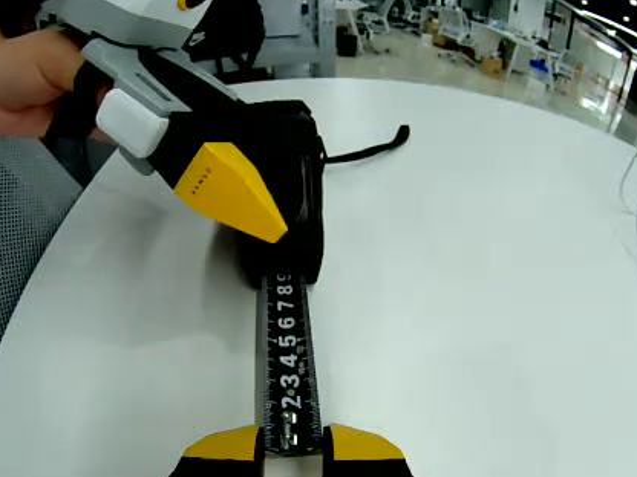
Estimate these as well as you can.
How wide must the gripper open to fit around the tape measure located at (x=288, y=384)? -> 2.1 centimeters.
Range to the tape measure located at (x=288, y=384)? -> 12.3 centimeters.
